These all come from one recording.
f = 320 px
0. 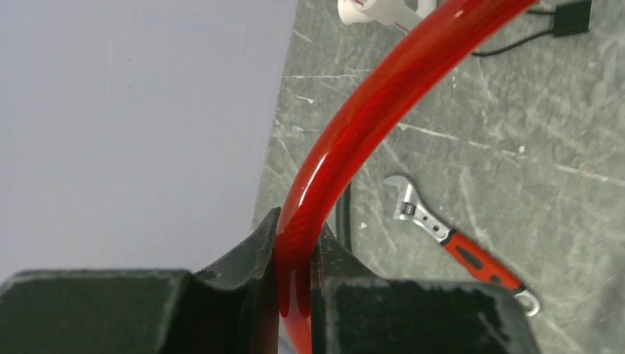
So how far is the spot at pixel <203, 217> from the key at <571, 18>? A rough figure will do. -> 64 cm
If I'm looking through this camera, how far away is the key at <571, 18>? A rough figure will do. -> 35 cm
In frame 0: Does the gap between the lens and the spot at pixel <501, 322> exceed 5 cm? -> no
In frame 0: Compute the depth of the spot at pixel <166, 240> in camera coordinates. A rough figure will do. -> 60 cm
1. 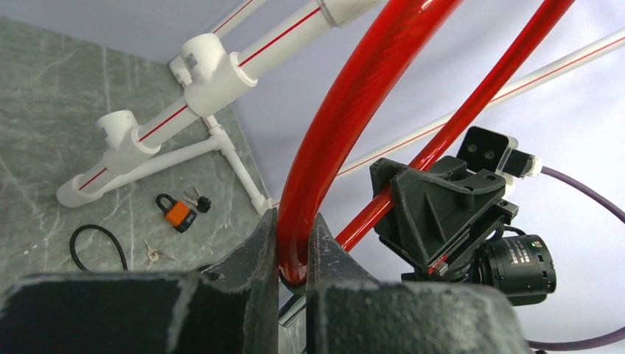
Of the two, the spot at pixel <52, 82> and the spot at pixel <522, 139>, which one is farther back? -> the spot at pixel <522, 139>
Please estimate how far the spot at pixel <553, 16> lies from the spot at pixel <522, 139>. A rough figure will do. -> 62 cm
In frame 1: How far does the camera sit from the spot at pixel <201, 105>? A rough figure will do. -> 29 cm
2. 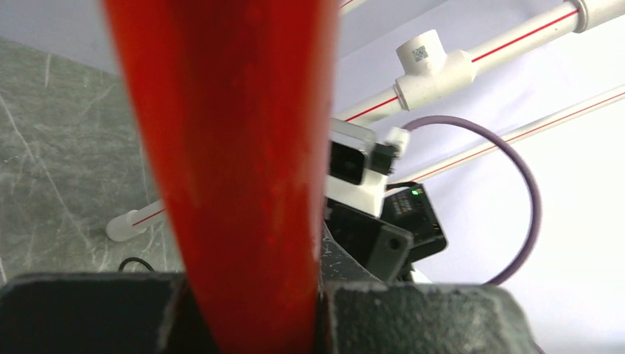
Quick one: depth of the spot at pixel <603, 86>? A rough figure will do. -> 71 cm
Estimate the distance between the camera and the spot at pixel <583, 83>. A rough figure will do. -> 73 cm
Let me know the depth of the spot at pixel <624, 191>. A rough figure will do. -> 72 cm
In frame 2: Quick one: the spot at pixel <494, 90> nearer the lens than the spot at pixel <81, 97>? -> no
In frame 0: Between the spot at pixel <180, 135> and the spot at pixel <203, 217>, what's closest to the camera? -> the spot at pixel <180, 135>
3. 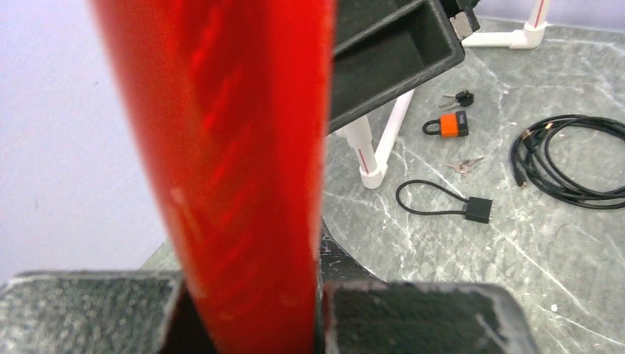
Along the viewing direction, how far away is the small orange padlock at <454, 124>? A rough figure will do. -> 54 cm
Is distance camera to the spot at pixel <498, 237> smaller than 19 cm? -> no
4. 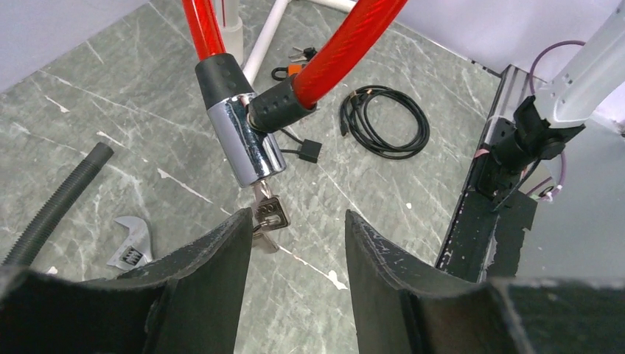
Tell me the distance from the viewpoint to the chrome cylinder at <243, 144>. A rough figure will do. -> 14 cm
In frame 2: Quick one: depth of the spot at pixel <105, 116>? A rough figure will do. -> 52 cm
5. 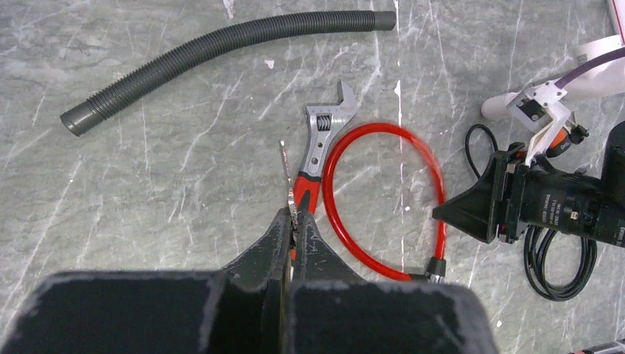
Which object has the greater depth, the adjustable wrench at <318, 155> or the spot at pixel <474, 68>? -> the spot at pixel <474, 68>
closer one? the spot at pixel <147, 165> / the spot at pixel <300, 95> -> the spot at pixel <147, 165>
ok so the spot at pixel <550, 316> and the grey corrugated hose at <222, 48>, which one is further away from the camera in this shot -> the spot at pixel <550, 316>
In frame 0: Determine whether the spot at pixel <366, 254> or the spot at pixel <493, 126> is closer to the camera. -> the spot at pixel <493, 126>
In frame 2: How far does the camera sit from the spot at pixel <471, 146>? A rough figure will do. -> 79 cm
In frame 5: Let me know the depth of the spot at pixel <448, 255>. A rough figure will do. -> 46 cm
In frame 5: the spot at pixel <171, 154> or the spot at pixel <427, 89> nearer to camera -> the spot at pixel <171, 154>
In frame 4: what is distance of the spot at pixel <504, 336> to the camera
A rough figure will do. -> 3 cm
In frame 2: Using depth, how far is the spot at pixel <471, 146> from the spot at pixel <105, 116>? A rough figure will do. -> 78 cm
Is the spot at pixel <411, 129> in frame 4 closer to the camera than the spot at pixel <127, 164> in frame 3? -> no
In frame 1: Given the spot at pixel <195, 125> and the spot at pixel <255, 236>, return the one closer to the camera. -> the spot at pixel <255, 236>
